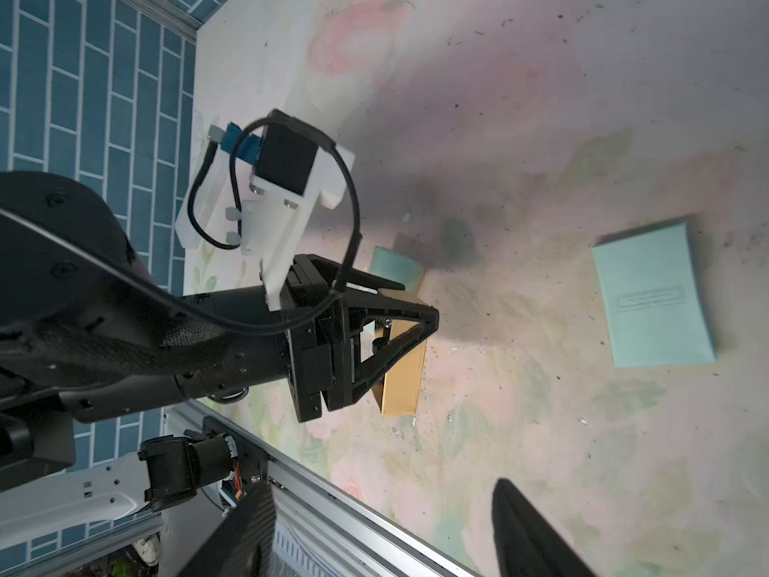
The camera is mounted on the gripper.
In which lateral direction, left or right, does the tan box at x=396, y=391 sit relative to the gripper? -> Right.
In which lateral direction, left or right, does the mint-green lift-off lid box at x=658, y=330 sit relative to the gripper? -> Right.
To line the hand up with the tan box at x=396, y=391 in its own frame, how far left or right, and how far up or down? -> Right: 1.4 cm, down: 6.1 cm.
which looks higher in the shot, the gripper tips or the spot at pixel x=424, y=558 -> The gripper tips.
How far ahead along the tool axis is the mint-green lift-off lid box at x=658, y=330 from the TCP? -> About 12.1 cm.
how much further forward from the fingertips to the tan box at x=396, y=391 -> About 11.4 cm.
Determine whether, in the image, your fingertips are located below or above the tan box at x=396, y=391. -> Below.
